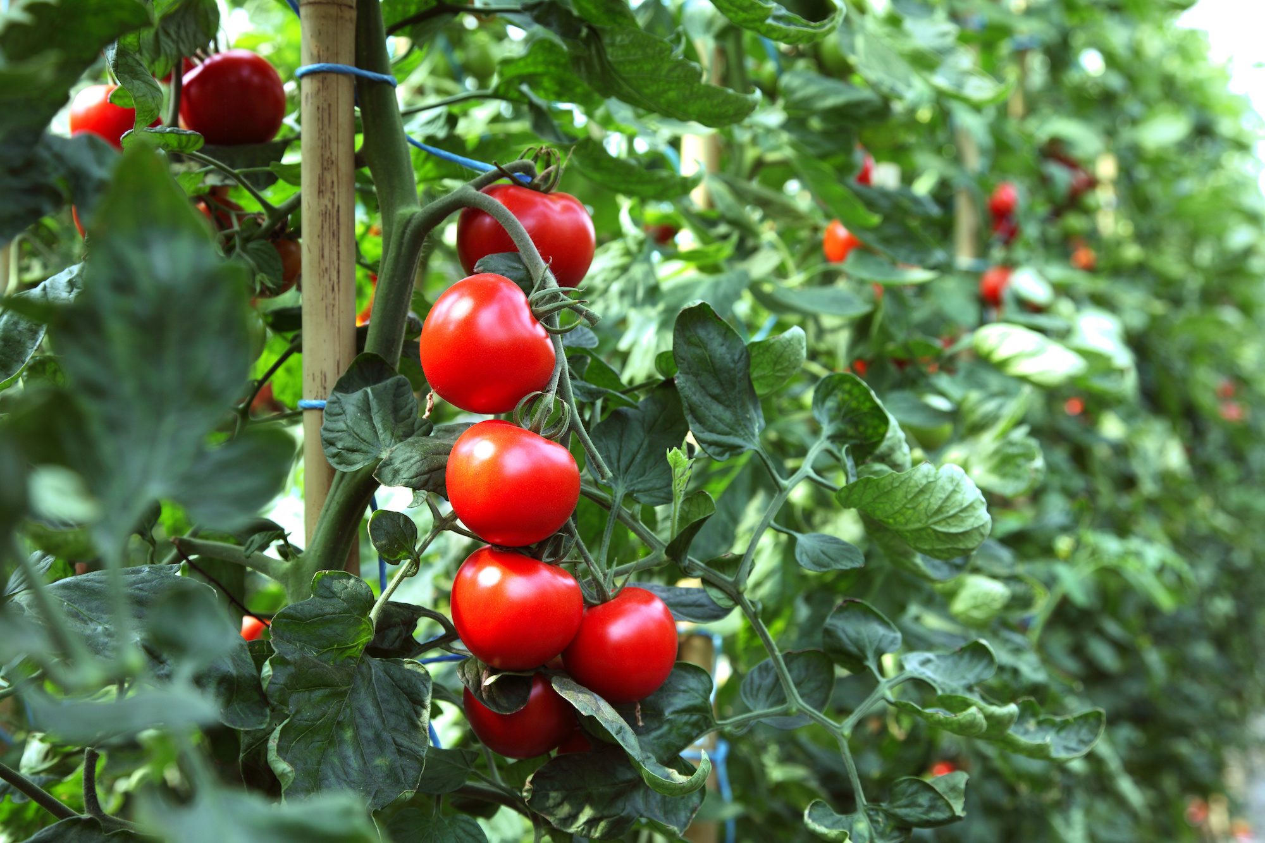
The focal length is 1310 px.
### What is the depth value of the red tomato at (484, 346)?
23.5 inches

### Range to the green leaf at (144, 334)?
15.9 inches

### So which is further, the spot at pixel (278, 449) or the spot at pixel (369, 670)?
the spot at pixel (369, 670)

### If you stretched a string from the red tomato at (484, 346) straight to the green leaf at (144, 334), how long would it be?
8.3 inches

